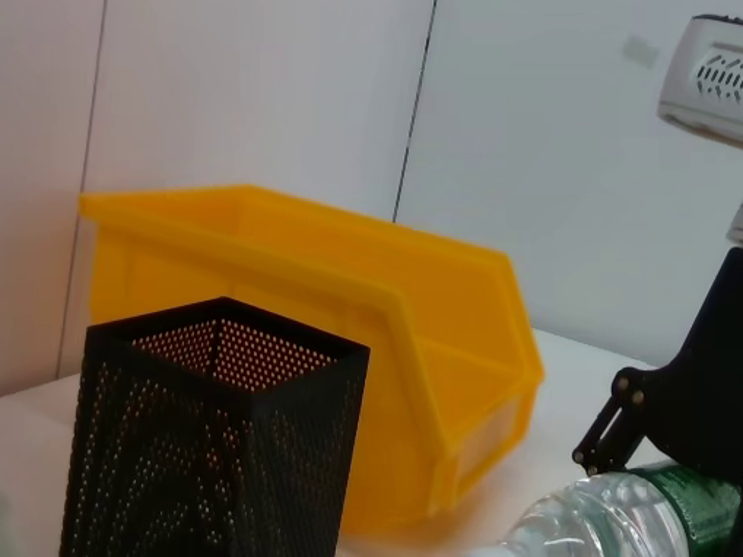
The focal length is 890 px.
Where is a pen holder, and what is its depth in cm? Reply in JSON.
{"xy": [210, 442], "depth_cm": 27.2}
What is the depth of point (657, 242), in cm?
77.2
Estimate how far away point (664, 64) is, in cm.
75.8
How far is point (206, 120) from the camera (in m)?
0.59
